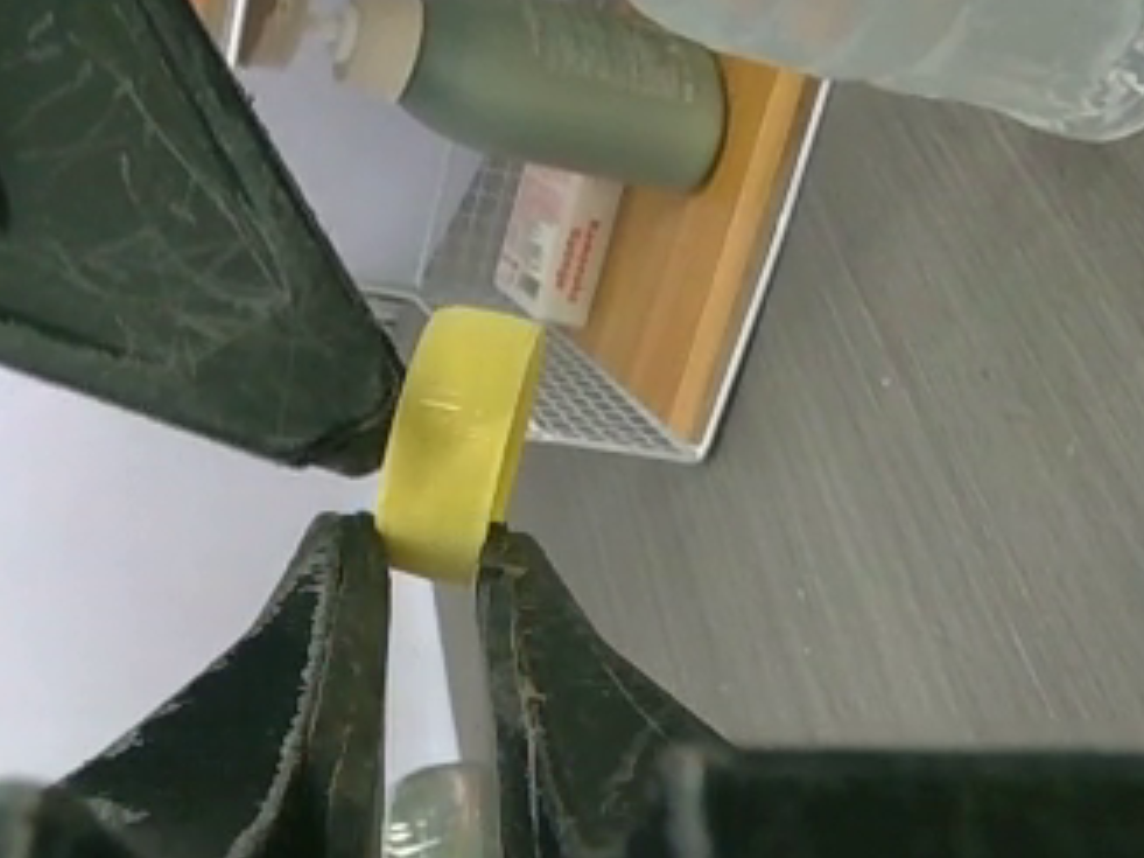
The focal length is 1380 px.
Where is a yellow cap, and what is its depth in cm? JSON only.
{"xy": [474, 379], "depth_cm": 13.7}
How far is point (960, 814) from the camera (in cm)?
3.4
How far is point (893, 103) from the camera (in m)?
0.517
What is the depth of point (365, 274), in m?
1.023
